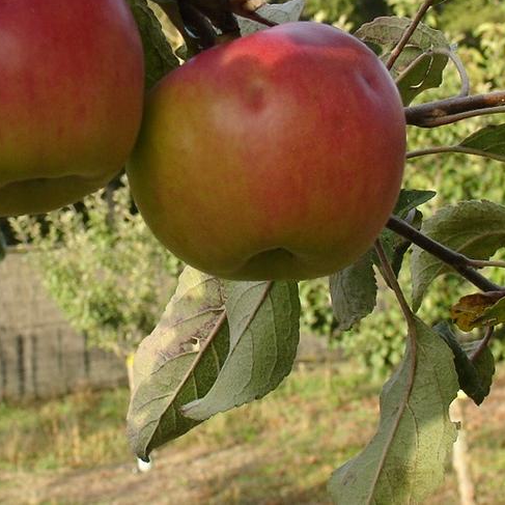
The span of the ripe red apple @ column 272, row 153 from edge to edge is 7 centimeters.
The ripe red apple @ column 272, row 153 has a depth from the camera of 37 centimeters.
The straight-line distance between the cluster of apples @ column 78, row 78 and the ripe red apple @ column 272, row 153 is 6 centimeters.
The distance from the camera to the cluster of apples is 35 centimeters.
